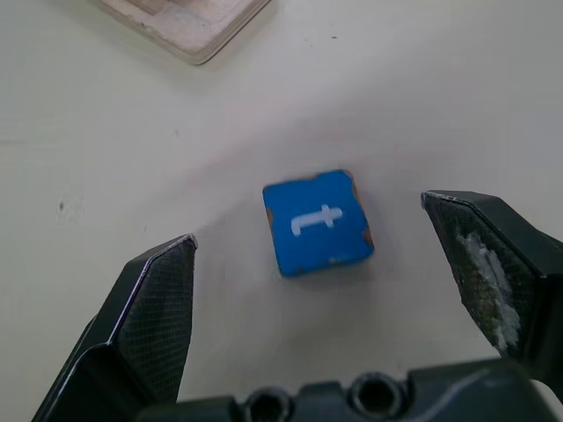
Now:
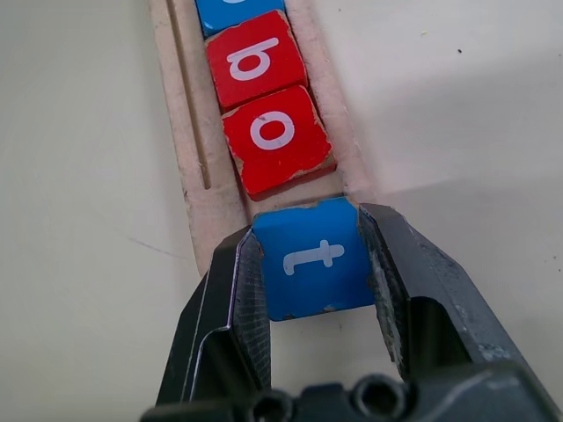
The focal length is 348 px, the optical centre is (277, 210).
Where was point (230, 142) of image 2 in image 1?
moved
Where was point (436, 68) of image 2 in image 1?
out of view
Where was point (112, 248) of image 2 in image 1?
out of view
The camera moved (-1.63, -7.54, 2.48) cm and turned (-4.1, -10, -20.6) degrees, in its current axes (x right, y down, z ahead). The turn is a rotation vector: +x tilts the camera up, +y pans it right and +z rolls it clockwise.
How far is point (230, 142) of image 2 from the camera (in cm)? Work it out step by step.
Match in image 1: it moved, so can't triangulate
Depth by eye ≈ 11.2 cm
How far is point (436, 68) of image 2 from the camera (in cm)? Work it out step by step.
Match in image 1: out of view, so can't triangulate
Depth by eye ≈ 12.6 cm
